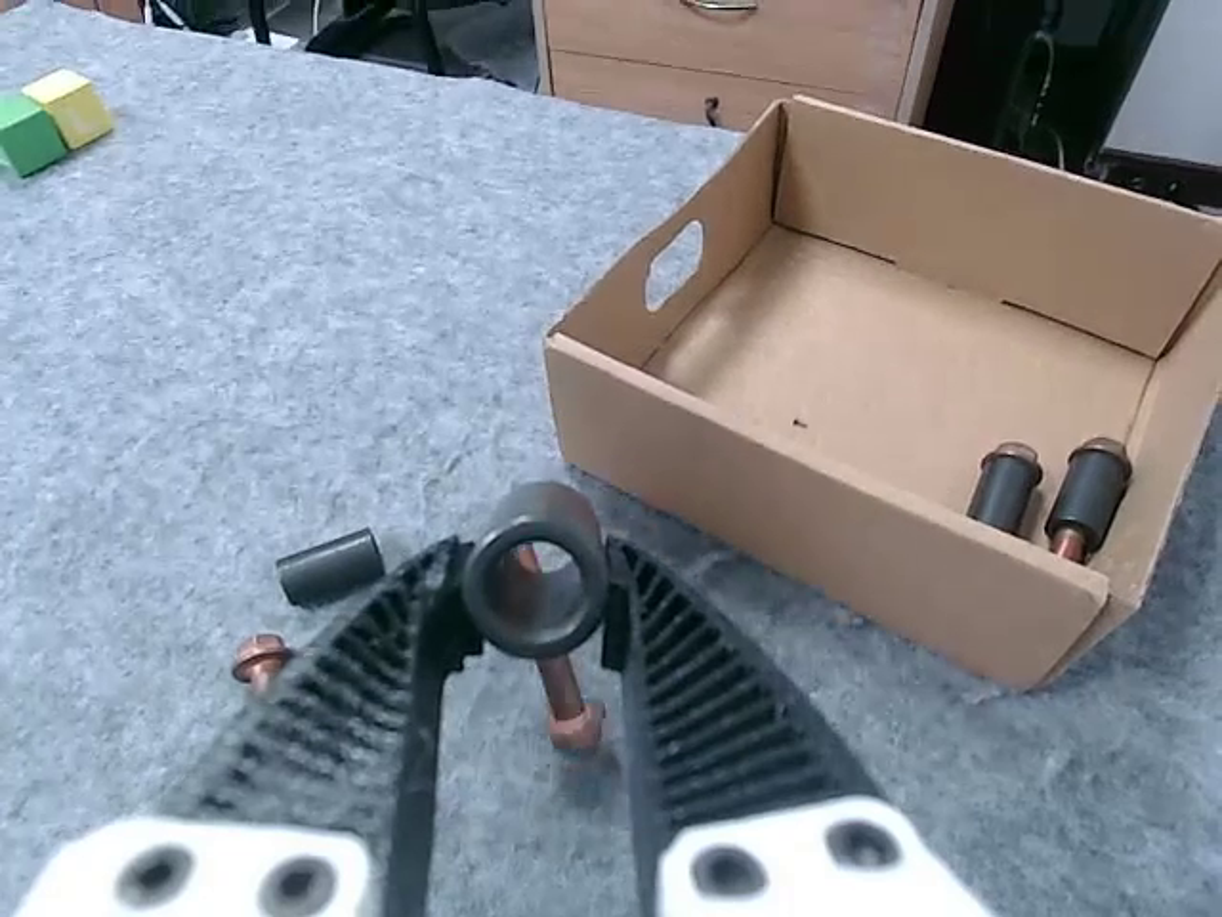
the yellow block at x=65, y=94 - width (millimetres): 31
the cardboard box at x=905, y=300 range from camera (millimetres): 393
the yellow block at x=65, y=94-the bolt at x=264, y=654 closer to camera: bolt
